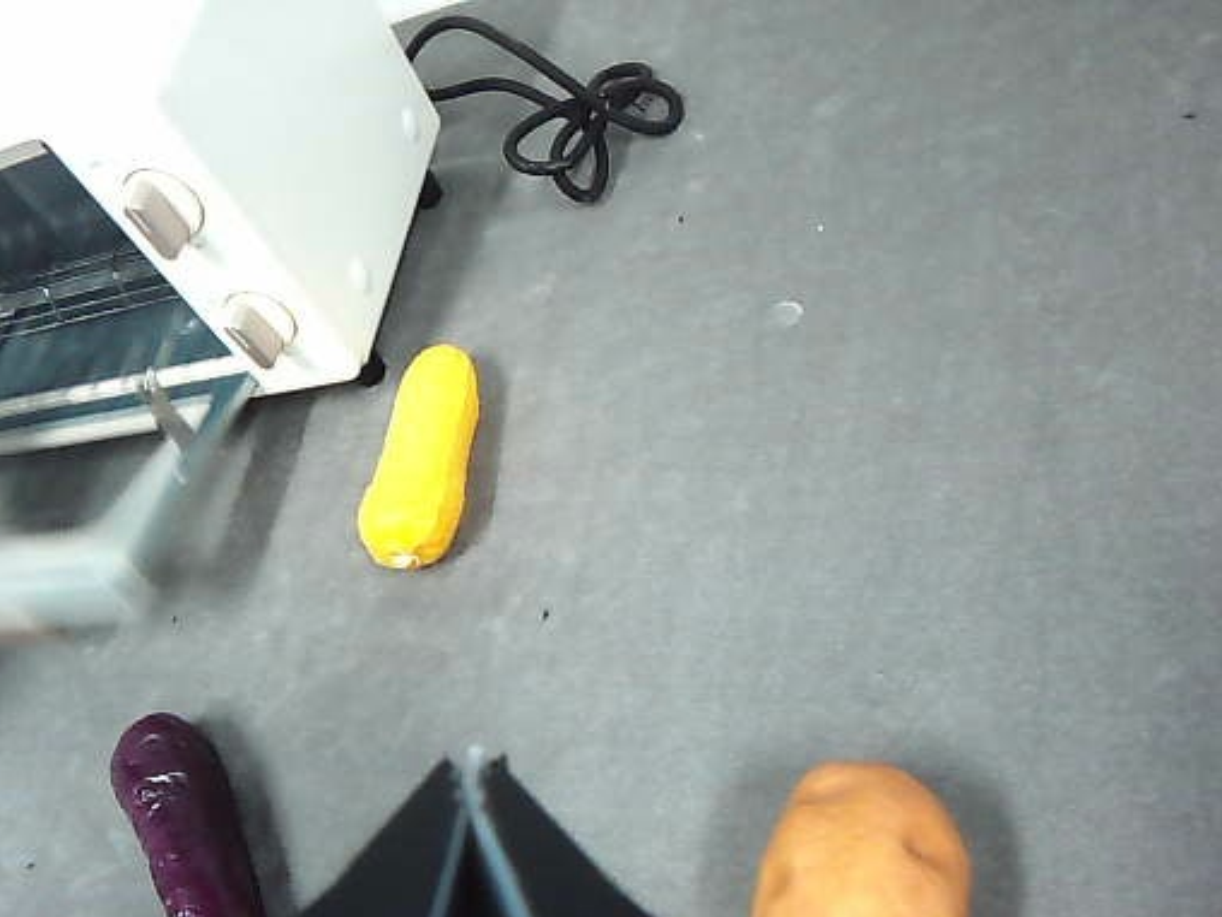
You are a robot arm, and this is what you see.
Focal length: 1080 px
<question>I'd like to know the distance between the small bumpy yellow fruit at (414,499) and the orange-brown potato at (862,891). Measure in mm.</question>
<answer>Roughly 263 mm.</answer>
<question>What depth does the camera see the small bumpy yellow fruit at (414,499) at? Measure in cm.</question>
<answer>Roughly 49.0 cm.</answer>
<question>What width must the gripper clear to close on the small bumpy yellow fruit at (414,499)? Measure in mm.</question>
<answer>41 mm</answer>
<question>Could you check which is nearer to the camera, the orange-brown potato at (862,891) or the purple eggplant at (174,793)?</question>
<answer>The orange-brown potato is closer.</answer>
